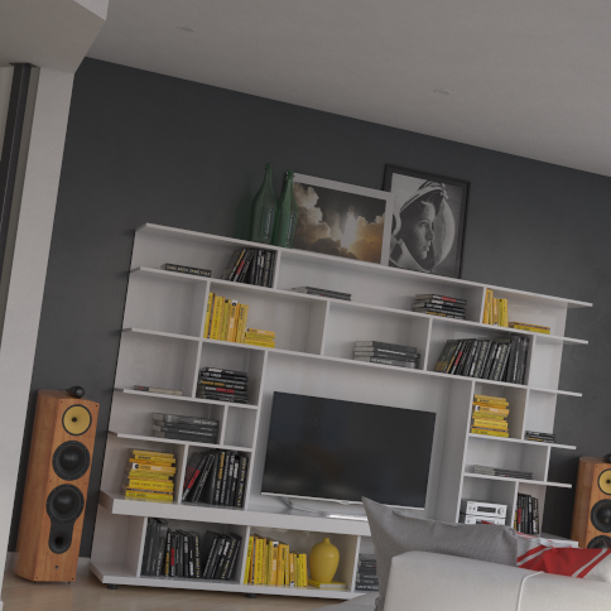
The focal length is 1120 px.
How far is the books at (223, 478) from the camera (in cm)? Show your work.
Opposite edges: (225, 450), (221, 505)
True span ≈ 32.2 cm
Span in the image = sqrt((225 - 221)^2 + (505 - 450)^2) = 55 px
Distance = focal length * true span / span in the image = 1120 * 32.2 / 55 = 655.7 cm
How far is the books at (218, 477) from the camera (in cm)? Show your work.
Opposite edges: (223, 450), (212, 504)
True span ≈ 32.4 cm
Span in the image = sqrt((223 - 212)^2 + (504 - 450)^2) = 55 px
Distance = focal length * true span / span in the image = 1120 * 32.4 / 55 = 659.8 cm
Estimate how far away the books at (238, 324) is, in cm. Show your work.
Opposite edges: (238, 303), (235, 342)
True span ≈ 23.2 cm
Span in the image = sqrt((238 - 235)^2 + (342 - 303)^2) = 39 px
Distance = focal length * true span / span in the image = 1120 * 23.2 / 39 = 666.3 cm
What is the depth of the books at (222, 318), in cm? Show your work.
Opposite edges: (224, 297), (221, 339)
True span ≈ 25.2 cm
Span in the image = sqrt((224 - 221)^2 + (339 - 297)^2) = 42 px
Distance = focal length * true span / span in the image = 1120 * 25.2 / 42 = 672.0 cm
